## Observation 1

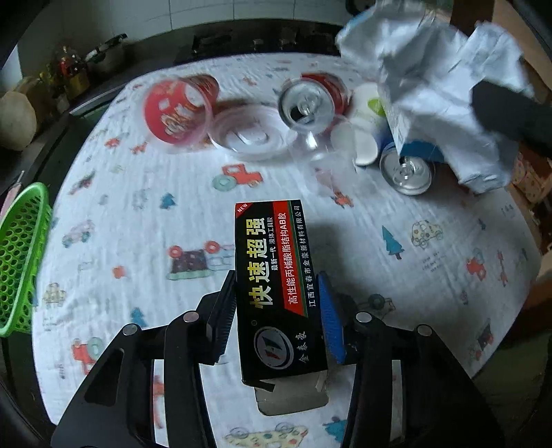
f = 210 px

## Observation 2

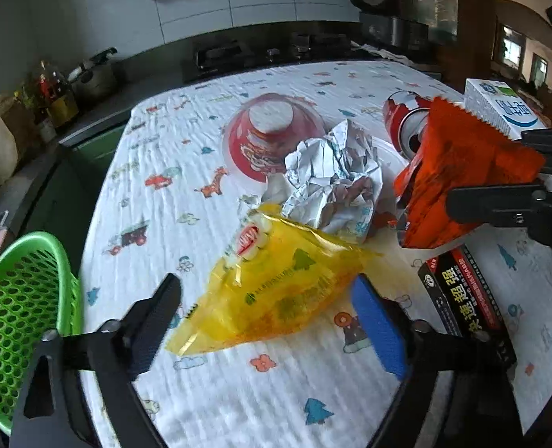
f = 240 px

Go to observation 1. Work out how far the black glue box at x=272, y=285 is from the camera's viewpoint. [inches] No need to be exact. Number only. 4
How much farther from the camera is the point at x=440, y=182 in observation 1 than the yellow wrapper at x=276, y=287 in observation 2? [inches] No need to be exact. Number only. 4
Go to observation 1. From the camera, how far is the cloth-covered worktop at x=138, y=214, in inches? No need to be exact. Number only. 7
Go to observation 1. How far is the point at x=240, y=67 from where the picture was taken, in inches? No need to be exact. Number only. 15
